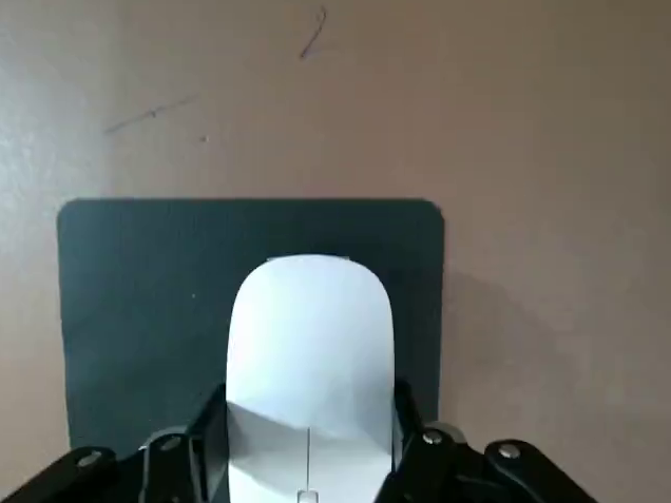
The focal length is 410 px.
Q: Distance from camera to the point at (370, 461): does it exceed 0.07 meters?
A: yes
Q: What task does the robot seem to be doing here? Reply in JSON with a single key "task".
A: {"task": "gripping a computer mouse to pick it up from or place it on a mouse pad"}
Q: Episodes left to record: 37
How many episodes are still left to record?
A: 37 episodes
Q: Which one is less deep in the scene, the white mouse @ (307, 336) or the point at (209, 206)?
A: the white mouse @ (307, 336)
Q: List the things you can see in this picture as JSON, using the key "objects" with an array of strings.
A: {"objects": ["computer mouse", "mouse pad", "table", "gripper fingers"]}
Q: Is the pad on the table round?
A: No, the pad is rectangular with rounded corners.
